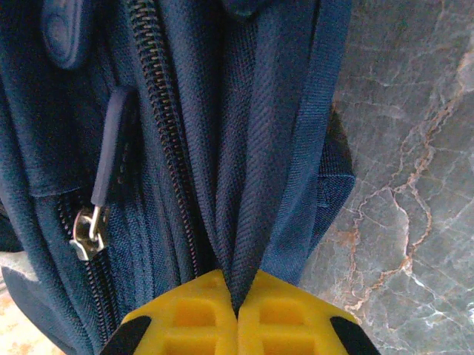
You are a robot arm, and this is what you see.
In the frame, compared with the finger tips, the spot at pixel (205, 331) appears lower.
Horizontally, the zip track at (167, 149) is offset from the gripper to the left.
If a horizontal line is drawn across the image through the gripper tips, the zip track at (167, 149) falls above it.
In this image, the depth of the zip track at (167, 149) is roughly 0.078 m.
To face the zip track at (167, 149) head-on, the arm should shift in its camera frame up.
